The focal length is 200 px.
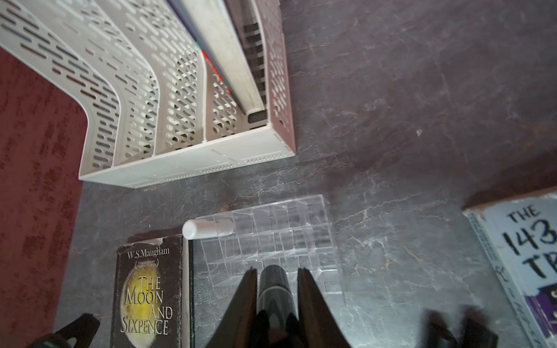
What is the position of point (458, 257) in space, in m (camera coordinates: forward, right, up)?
(0.189, 0.179, -0.079)

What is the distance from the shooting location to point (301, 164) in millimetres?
267

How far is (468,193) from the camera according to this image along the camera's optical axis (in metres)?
0.196

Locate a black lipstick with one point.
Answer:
(272, 289)

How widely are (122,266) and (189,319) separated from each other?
5.95 inches

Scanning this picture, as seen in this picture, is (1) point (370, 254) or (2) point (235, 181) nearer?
(1) point (370, 254)

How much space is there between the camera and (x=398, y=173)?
222 millimetres

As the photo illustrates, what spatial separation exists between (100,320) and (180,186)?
25.9 cm

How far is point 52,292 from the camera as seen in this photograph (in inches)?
16.96

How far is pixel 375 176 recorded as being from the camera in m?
0.230

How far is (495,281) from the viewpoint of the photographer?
0.581 feet

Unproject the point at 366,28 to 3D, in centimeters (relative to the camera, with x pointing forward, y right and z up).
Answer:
(27.2, 12.8, 18.4)

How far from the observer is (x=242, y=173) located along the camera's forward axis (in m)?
0.298

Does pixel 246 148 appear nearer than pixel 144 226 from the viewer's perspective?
Yes

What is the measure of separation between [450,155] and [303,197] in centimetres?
16.5

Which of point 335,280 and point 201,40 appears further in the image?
point 335,280

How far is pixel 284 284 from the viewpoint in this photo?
0.082 metres

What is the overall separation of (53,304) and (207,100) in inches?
22.63
